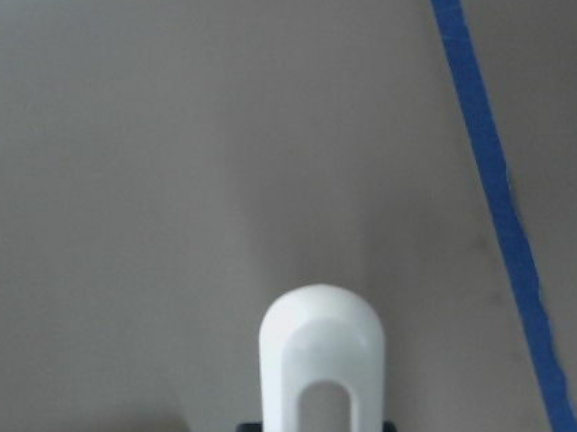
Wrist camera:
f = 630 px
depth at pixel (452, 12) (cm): 22.9
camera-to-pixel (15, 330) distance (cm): 22.7
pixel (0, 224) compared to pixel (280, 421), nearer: pixel (280, 421)
